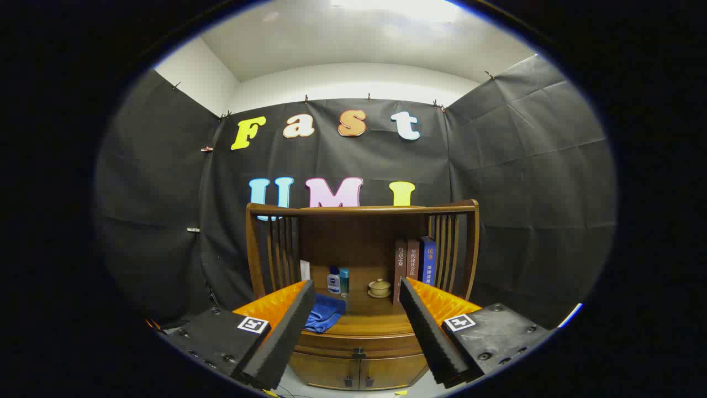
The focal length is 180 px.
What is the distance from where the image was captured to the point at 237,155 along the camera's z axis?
3.534 feet

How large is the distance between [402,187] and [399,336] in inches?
36.52

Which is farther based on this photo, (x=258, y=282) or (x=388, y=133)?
(x=388, y=133)

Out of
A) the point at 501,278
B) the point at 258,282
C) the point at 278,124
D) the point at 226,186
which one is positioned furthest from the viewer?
the point at 278,124

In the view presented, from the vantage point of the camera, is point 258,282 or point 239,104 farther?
point 239,104

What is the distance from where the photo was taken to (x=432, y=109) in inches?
48.40

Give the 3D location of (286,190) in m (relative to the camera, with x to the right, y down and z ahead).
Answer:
(-0.449, -0.115, 1.072)

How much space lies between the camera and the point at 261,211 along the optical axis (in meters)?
0.396

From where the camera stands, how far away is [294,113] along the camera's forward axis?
116.9 centimetres

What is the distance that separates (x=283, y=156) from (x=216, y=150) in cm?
64.6

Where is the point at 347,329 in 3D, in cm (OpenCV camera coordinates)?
(-3.0, 39.3, 38.8)

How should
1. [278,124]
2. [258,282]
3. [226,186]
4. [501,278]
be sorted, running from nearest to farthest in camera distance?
[258,282]
[501,278]
[226,186]
[278,124]

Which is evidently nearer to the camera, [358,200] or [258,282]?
[258,282]

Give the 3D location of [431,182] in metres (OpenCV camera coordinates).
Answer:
(0.480, -0.181, 1.100)

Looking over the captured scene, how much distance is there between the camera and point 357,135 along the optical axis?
45.14 inches

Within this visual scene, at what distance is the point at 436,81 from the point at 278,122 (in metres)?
1.616

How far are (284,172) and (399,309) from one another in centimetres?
106.9

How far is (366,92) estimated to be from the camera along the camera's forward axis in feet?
4.161

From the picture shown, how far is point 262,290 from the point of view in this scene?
1.241 ft

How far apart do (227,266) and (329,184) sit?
39.76 inches

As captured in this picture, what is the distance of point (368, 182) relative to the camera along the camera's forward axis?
1.085 m

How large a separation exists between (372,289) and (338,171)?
79.2 cm

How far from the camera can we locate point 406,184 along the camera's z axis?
109.0cm
